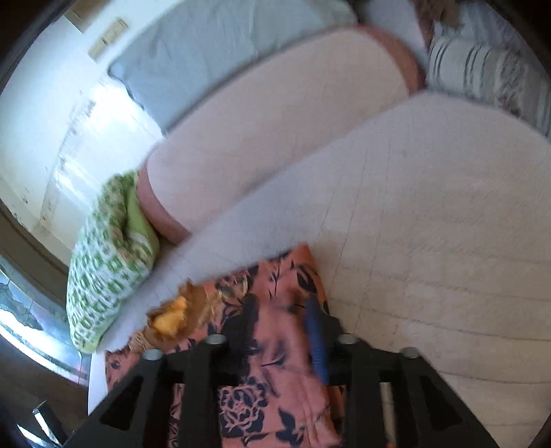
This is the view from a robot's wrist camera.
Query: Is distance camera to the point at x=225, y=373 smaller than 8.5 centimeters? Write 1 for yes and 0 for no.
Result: 1
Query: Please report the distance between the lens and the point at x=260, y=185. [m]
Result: The depth is 0.403 meters.
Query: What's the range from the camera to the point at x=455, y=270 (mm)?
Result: I'd estimate 131 millimeters.
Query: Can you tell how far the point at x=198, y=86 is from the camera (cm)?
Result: About 34.1 centimeters.
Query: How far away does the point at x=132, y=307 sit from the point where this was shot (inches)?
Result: Roughly 16.5 inches from the viewpoint.
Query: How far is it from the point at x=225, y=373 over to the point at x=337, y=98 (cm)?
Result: Roughly 43.3 centimeters.
